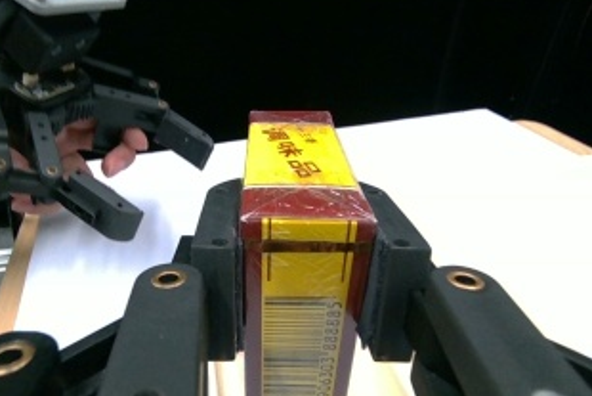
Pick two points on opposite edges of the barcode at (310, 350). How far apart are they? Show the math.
Physical span: about 1.7 cm
Edges: (264, 348), (336, 352)
Apparent span = sqrt((336 - 264)^2 + (352 - 348)^2) = 72 px
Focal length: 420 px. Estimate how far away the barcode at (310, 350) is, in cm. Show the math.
Depth = focal length * physical span / apparent span = 420 * 1.7 / 72 = 9.9 cm
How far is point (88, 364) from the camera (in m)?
0.068
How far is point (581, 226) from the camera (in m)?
0.303
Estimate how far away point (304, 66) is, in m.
0.936
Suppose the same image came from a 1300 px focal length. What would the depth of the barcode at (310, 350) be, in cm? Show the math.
Depth = focal length * physical span / apparent span = 1300 * 1.7 / 72 = 30.7 cm
